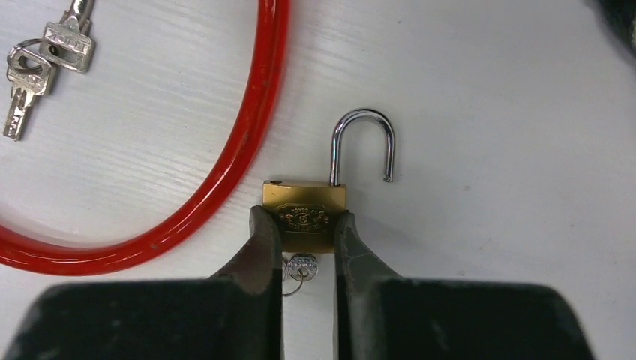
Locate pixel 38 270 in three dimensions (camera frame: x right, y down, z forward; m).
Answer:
(-0.131, 0.042, 0.151)

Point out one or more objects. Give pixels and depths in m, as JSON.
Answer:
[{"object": "small brass padlock", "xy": [303, 203], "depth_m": 0.143}, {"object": "silver U-shaped shackle", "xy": [363, 115], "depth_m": 0.146}, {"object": "little silver key", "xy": [301, 263], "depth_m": 0.152}]

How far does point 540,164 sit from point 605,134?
32 millimetres

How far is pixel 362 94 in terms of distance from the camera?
145 millimetres

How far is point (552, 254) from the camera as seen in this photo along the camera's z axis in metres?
0.162

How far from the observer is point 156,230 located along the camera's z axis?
0.499 feet

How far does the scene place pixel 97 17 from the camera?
5.41 inches

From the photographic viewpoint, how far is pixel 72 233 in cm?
15.5

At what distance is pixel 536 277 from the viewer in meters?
0.165

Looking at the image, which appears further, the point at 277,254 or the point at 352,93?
the point at 352,93

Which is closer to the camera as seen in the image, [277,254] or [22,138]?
[277,254]

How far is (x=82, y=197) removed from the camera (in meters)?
0.152

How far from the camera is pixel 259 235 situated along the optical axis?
0.110 m

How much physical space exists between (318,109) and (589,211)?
14.2 cm

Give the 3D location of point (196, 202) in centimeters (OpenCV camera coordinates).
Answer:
(-5.5, 1.0, 14.8)

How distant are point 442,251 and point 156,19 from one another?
0.169m

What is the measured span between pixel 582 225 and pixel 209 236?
0.603 feet

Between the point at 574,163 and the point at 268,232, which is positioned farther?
the point at 574,163
